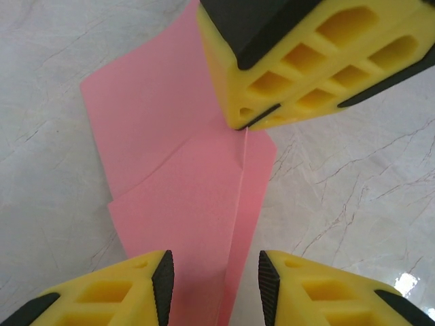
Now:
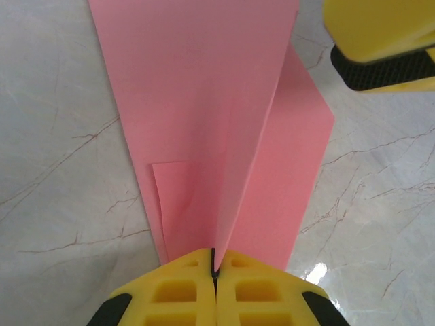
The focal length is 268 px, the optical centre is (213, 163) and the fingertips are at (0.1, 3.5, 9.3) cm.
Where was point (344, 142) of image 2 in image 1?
[342, 155]
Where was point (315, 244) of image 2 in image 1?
[330, 248]
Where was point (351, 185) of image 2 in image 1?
[355, 190]
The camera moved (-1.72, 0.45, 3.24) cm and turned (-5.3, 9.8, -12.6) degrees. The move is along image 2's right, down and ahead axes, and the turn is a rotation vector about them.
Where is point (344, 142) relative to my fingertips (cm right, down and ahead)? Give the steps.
Same point in image 1: (342, 155)
Lens distortion: small
Without the rotation = (342, 155) rotated by (5.3, -9.8, 12.6) degrees = (291, 153)
Shift in x = 291 - 344 = -53 px
Pixels from centre = 291 - 213 = 78 px
Depth = (focal length × move right - pixels from centre × move ahead) / shift = (268 × (-1.72) - 78 × 3.24) / (-53) = (-460.96 - 252.72) / (-53) = -713.68 / (-53) = 13.5 cm
Right of the camera = (x - centre x) × depth / focal length = (344 - 213) × 13.5 / 268 = 6.6 cm
Down from the camera = (y - centre y) × depth / focal length = (142 - 163) × 13.5 / 268 = -1.1 cm
Offset = (right, down, depth) - fingertips = (6.6, -1.1, 13.5) - (0.1, 3.5, 9.3) = (6.5, -4.6, 4.2) cm
Between the fingers? no
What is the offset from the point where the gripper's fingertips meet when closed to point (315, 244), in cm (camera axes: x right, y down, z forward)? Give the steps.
Same point in image 1: (330, 248)
Lens distortion: small
Without the rotation = (330, 248) rotated by (5.3, -9.8, 12.6) degrees = (260, 235)
Shift in x = 260 - 315 = -55 px
Pixels from centre = 260 - 213 = 47 px
Depth = (focal length × move right - pixels from centre × move ahead) / shift = (268 × (-1.72) - 47 × 3.24) / (-55) = (-460.96 - 152.28) / (-55) = -613.24 / (-55) = 11.1 cm
Right of the camera = (x - centre x) × depth / focal length = (315 - 213) × 11.1 / 268 = 4.2 cm
Down from the camera = (y - centre y) × depth / focal length = (244 - 163) × 11.1 / 268 = 3.4 cm
Offset = (right, down, depth) - fingertips = (4.2, 3.4, 11.1) - (0.1, 3.5, 9.3) = (4.1, -0.1, 1.8) cm
Between the fingers? no
